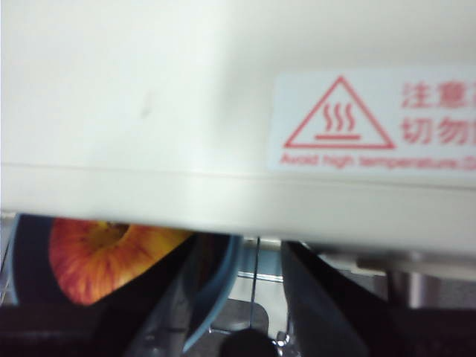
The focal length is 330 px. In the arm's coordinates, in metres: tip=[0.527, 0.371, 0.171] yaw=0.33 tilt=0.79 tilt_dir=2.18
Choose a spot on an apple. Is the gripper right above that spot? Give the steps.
Apple: at (97, 256)
Going straight down, the gripper lands at: (243, 242)
Gap right in the picture ≈ -0.065 m
Gap up in the picture ≈ -0.004 m
Picture right, in the arm's axes = (cos(yaw), sin(yaw)) = (cos(0.33), sin(0.33)) = (0.946, 0.324)
Picture up, in the arm's axes = (-sin(yaw), cos(yaw)) = (-0.324, 0.946)
Move = gap right · picture right + gap up · picture up = -0.065 · (0.946, 0.324) + (-0.004) · (-0.324, 0.946) = (-0.060, -0.025) m
New position = tip + move = (0.527, 0.371) + (-0.060, -0.025) = (0.467, 0.346) m
Distance to move = √((-0.060)² + (-0.025)²) = 0.065 m
Lined up (within 0.02 m)? 0.065 ≥ 0.02, so no
